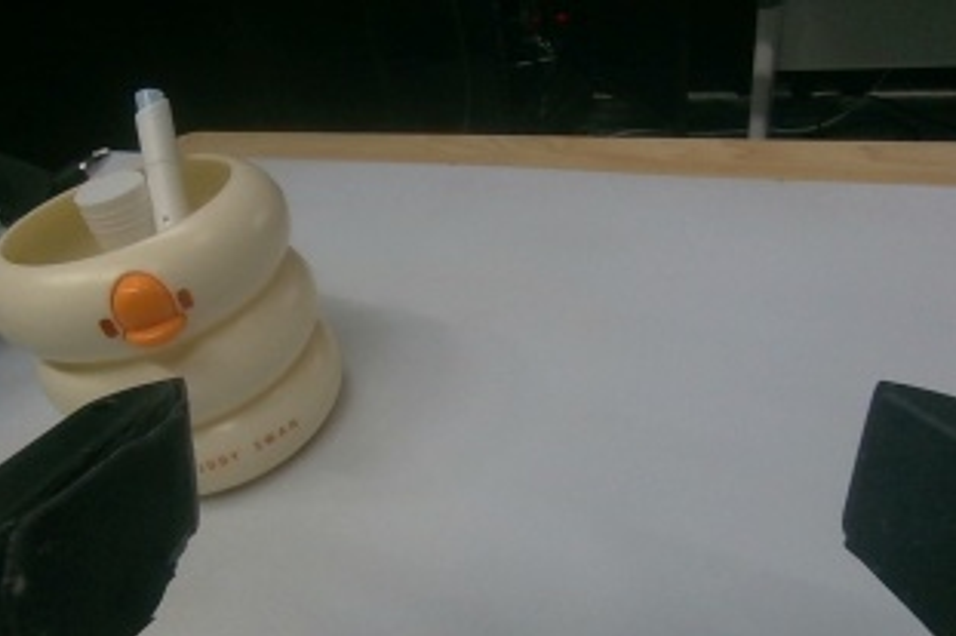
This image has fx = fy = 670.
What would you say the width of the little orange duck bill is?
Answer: Around 19 mm across.
